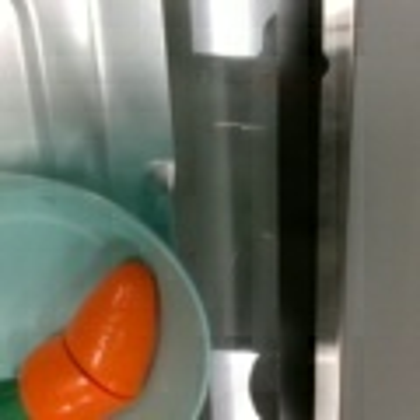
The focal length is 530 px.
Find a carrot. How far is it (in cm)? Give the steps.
Location: (99, 344)
Endpoints: (69, 326), (138, 391)
Size in the image = √((138 − 69)² + (391 − 326)²) = 95 px
True size ≈ 3.5 cm
Depth = focal length × true size / size in the image = 530 × 3.5 / 95 = 19.5 cm
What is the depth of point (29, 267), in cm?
20.7
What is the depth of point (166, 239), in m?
0.202
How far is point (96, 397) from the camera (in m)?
0.193
